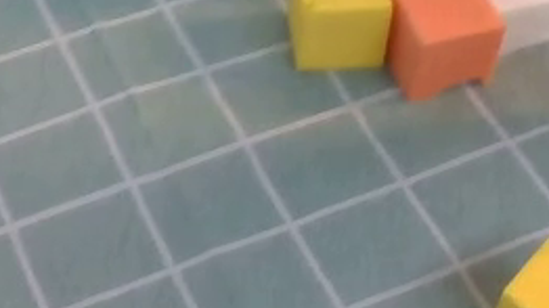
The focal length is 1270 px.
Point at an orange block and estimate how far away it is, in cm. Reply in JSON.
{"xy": [449, 28], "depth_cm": 49.7}
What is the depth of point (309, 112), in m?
0.520
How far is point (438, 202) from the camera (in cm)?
49.1
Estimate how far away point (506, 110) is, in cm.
52.0
